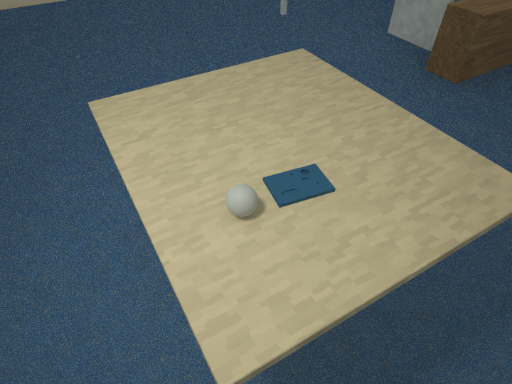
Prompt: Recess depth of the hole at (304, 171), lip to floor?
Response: approx. 0.8 cm

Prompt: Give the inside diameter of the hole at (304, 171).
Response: approx. 2.1 cm

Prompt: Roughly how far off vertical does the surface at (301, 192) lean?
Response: approx. 89 deg

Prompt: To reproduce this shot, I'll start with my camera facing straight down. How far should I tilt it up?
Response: approx. 46 deg

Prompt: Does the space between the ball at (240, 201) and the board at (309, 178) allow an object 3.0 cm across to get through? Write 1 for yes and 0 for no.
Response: 1

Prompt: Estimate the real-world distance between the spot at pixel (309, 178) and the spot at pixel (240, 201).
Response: approx. 21.6 cm

